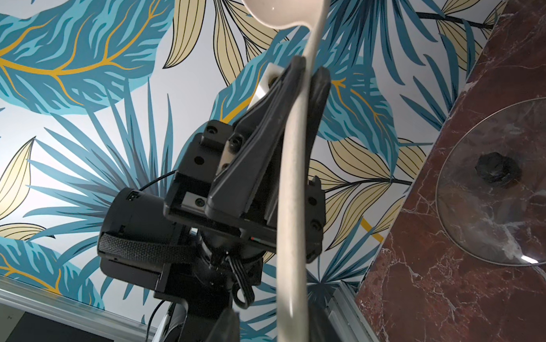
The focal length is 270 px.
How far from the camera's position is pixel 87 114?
0.50 metres

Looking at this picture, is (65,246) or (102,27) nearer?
(102,27)

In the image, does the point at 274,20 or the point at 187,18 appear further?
the point at 187,18

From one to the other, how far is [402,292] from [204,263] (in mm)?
441

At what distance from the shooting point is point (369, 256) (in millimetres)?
679

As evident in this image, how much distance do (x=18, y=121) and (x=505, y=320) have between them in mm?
831

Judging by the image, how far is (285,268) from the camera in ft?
0.28

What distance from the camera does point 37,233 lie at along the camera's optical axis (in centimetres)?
53.9

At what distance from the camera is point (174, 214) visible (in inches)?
6.11

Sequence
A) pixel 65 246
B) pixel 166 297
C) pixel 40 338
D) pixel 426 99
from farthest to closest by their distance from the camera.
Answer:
1. pixel 40 338
2. pixel 426 99
3. pixel 65 246
4. pixel 166 297

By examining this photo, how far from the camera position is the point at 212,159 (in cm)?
17.8

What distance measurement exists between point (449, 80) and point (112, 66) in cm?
72.1

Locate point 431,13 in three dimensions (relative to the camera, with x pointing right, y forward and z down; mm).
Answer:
(345, 580, -321)

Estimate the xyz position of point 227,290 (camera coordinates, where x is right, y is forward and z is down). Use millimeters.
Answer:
(-40, 236, 98)

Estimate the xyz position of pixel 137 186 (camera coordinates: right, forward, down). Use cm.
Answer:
(-28.3, 54.7, 2.9)

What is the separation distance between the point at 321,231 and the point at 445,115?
0.62 meters

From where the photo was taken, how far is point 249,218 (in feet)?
0.49

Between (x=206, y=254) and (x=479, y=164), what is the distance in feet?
1.40

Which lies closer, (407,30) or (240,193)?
(240,193)

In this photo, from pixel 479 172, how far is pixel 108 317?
77.1 cm

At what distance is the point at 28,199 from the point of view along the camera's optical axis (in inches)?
20.47

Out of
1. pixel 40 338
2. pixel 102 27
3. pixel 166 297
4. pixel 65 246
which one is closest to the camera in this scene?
pixel 166 297

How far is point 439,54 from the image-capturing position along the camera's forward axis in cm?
60.2
